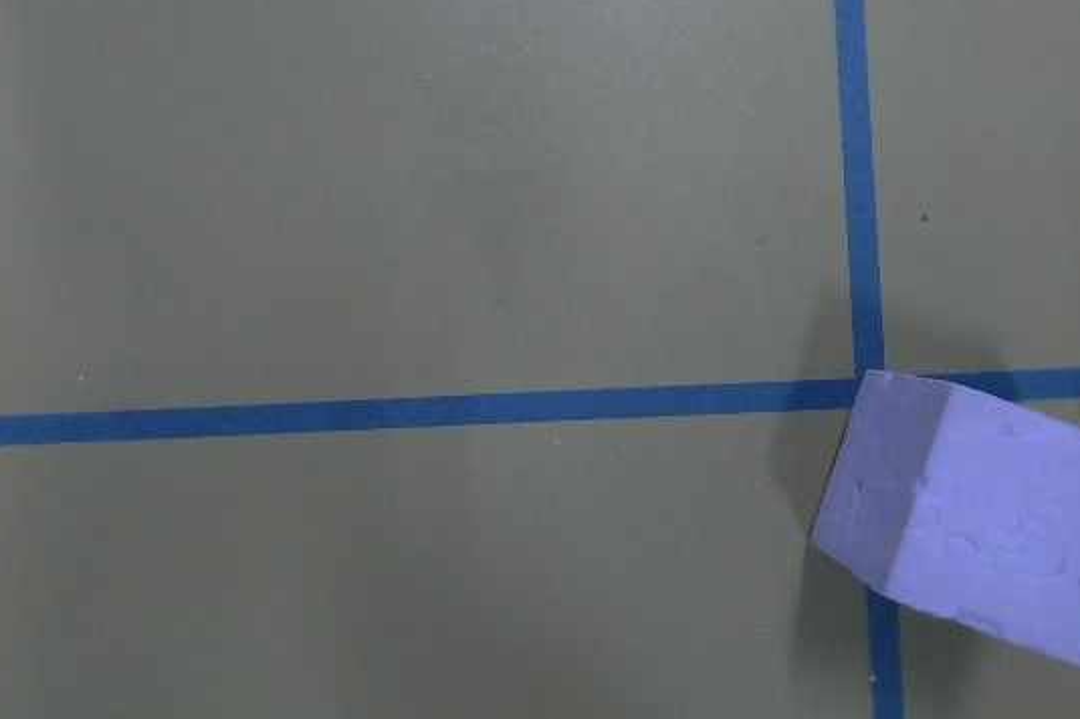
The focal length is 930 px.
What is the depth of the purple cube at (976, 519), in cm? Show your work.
True size: about 6.0 cm
Endpoints: (944, 617), (1015, 405)
Size in pixels = sqrt((1015 - 944)^2 + (617 - 405)^2) = 224 px
Distance = focal length * true size / size in pixels = 930 * 6.0 / 224 = 24.9 cm
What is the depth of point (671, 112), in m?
0.313
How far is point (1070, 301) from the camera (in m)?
0.308
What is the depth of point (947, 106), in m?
0.311
